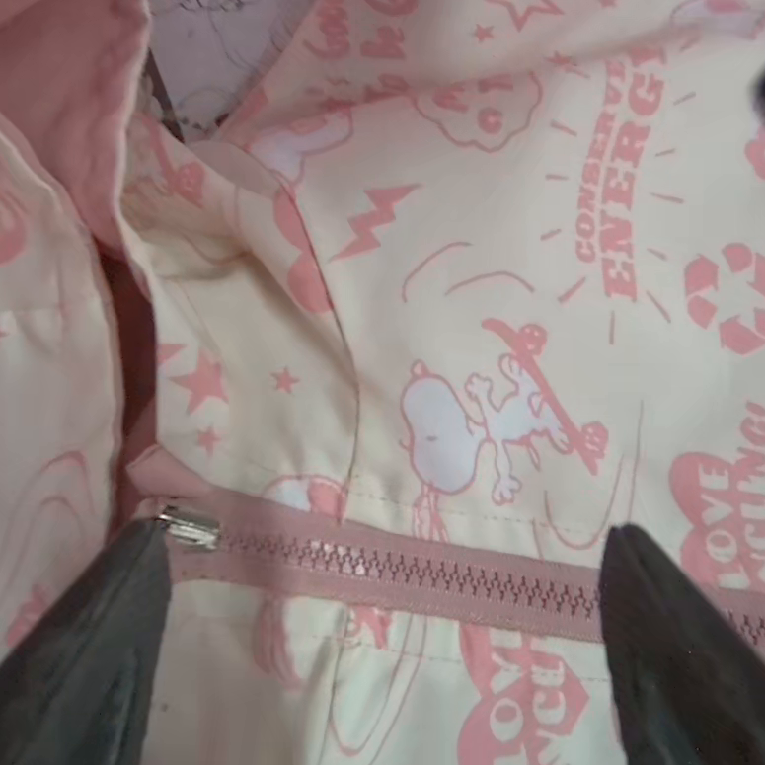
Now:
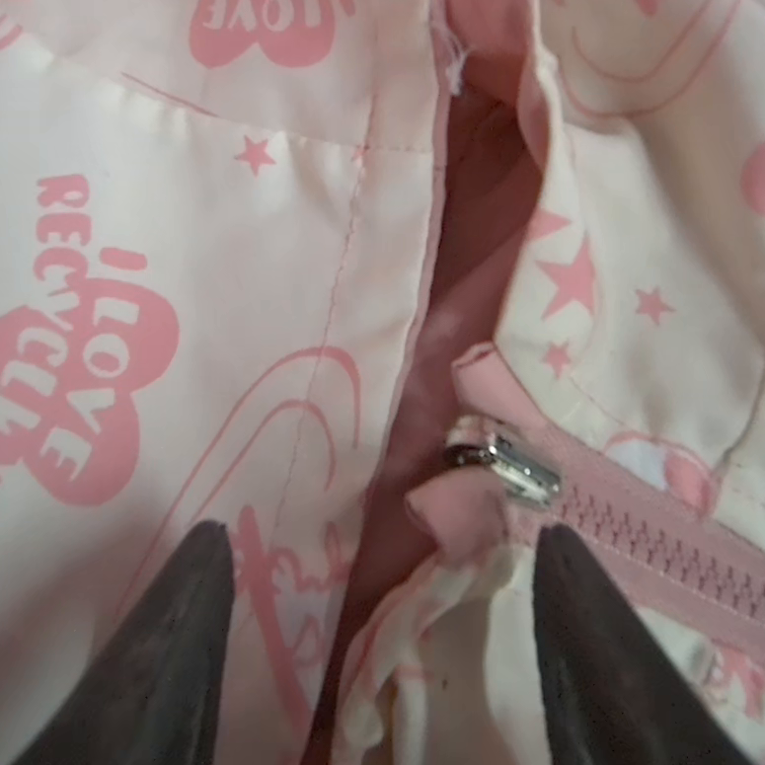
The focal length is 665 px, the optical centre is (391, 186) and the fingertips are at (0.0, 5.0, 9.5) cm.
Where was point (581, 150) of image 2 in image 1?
[189, 294]
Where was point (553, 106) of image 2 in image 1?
[149, 275]
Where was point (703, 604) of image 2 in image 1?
[343, 581]
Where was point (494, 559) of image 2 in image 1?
[186, 597]
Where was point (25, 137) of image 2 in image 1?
out of view
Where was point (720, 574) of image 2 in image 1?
[353, 557]
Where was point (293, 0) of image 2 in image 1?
out of view
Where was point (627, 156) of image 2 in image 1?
[245, 283]
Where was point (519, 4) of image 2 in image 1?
[113, 224]
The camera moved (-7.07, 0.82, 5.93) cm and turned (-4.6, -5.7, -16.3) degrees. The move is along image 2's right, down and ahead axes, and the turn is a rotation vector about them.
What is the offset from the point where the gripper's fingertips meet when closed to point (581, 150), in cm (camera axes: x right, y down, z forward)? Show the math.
Match in image 1: (189, 294)
Lens distortion: small
Corrected for the turn = (189, 294) rotated by (4.6, 5.7, 16.3) degrees = (246, 189)
Parallax in x = 246 - 581 = -335 px
Pixels from centre = 246 - 391 = -145 px
Depth = (focal length · move right - pixels from centre · move ahead) / parallax = (665 · (-7.07) - (-145) · 5.93) / (-335) = (-4701.55 - (-859.85)) / (-335) = -3841.7 / (-335) = 11.5 cm
Right of the camera = (x - centre x) · depth / focal length = (581 - 391) · 11.5 / 665 = 3.3 cm
Down from the camera = (y - centre y) · depth / focal length = (150 - 186) · 11.5 / 665 = -0.6 cm
From the fingertips = (right, down, depth) - fingertips = (3.3, -0.6, 11.5) - (0.0, 5.0, 9.5) = (3.3, -5.6, 2.0) cm
Is that point where the fingertips would close? no
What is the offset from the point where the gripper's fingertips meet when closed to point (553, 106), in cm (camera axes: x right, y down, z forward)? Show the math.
Match in image 1: (149, 275)
Lens distortion: small
Corrected for the turn = (149, 275) rotated by (4.6, 5.7, 16.3) degrees = (214, 160)
Parallax in x = 214 - 553 = -339 px
Pixels from centre = 214 - 391 = -177 px
Depth = (focal length · move right - pixels from centre · move ahead) / parallax = (665 · (-7.07) - (-177) · 5.93) / (-339) = (-4701.55 - (-1049.61)) / (-339) = -3651.94 / (-339) = 10.8 cm
Right of the camera = (x - centre x) · depth / focal length = (553 - 391) · 10.8 / 665 = 2.6 cm
Down from the camera = (y - centre y) · depth / focal length = (106 - 186) · 10.8 / 665 = -1.3 cm
From the fingertips = (right, down, depth) - fingertips = (2.6, -1.3, 10.8) - (0.0, 5.0, 9.5) = (2.6, -6.3, 1.3) cm
Is that point where the fingertips would close? no
